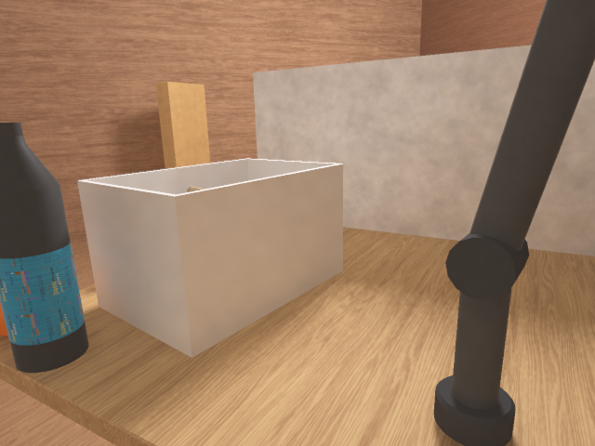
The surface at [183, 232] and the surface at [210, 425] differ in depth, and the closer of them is the surface at [210, 425].
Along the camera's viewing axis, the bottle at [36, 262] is 48.0 centimeters out.
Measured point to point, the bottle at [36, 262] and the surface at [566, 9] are 57.5 centimeters apart.
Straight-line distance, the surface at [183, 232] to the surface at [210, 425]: 22.0 centimeters.
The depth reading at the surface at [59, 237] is 50.1 centimeters.
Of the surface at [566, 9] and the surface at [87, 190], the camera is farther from the surface at [87, 190].
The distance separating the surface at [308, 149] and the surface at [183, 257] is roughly 71.5 centimeters.
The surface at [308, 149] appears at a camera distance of 114.2 centimeters.
